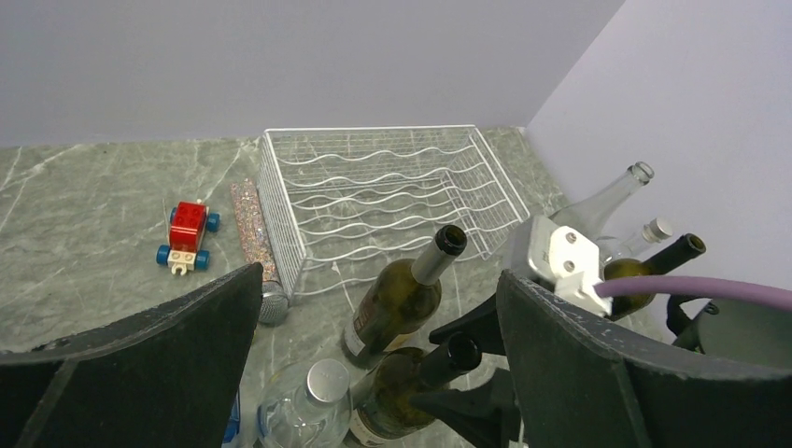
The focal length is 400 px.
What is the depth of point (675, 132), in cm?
76.4
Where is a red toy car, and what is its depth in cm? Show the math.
Location: (179, 254)
Endpoints: (178, 274), (199, 200)
Size in the image = sqrt((199 - 178)^2 + (274 - 200)^2) = 77 px
True size ≈ 10.3 cm
Depth = focal length * true size / size in the image = 400 * 10.3 / 77 = 53.5 cm
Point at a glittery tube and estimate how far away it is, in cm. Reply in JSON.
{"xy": [257, 247], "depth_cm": 56.7}
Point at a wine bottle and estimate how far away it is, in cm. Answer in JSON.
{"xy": [688, 246], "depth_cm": 48.8}
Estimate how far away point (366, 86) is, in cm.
73.8
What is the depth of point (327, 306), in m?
0.60
